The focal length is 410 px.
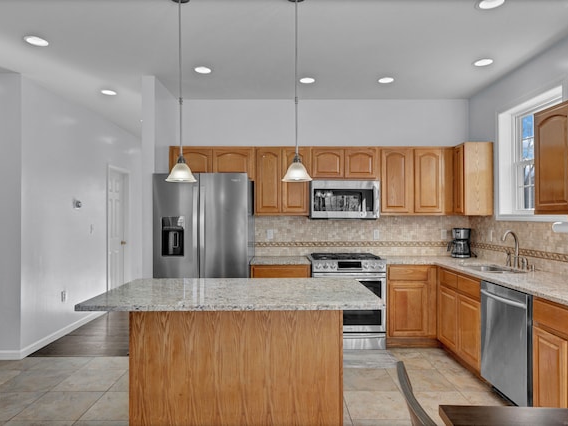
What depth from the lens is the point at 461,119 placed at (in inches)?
192

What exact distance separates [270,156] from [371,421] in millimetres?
2806

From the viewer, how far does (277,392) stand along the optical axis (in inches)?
87.8

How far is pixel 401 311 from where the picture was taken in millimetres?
4242

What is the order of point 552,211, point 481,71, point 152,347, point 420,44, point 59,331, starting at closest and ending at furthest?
point 152,347 → point 552,211 → point 420,44 → point 481,71 → point 59,331

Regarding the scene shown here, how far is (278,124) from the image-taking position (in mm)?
4890

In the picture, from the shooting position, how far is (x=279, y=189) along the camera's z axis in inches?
179

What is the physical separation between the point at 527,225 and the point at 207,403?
10.1 ft

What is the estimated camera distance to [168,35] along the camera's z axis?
124 inches

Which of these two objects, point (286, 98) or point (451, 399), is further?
point (286, 98)

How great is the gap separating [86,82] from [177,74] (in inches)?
39.6

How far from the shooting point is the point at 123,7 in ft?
8.92

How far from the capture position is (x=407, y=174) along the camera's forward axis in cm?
457

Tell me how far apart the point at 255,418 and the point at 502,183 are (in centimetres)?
330

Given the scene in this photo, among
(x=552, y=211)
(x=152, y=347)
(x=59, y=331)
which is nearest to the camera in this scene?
(x=152, y=347)

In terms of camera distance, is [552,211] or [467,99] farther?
[467,99]

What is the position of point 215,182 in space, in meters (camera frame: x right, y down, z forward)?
(-0.67, -0.30, 4.00)

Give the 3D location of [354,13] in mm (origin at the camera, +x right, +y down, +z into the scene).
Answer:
(479, -1357, 2799)

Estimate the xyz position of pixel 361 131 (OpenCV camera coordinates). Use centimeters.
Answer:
(92, -97, 490)

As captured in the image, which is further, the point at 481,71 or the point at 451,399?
the point at 481,71

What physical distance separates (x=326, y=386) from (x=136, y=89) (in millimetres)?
3672

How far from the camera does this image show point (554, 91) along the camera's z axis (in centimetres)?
337

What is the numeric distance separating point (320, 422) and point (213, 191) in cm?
238
